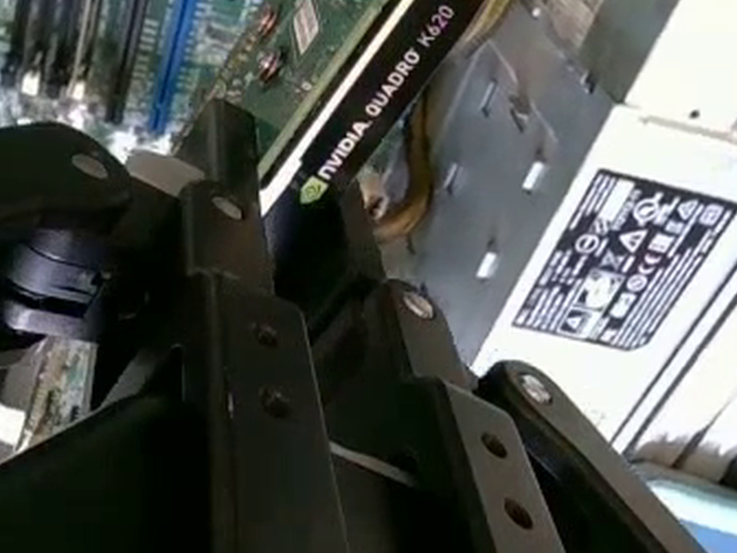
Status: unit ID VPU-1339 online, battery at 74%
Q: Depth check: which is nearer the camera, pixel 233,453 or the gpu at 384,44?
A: pixel 233,453
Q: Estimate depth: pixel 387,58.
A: 0.124 metres
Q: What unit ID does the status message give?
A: VPU-1339
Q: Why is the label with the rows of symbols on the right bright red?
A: The label isn't red; it's black with white symbols and text.
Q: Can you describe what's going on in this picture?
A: A black mechanical gripper reaches into what looks like the inside of an open computer. Its jaws are around the end of a graphics card, with green circuit boards at the upper left and grey metal casing to the right. A pale metal box with a black and white label sits at the far right.
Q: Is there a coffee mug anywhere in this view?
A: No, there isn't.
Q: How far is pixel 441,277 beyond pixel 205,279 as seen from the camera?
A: 0.265 metres
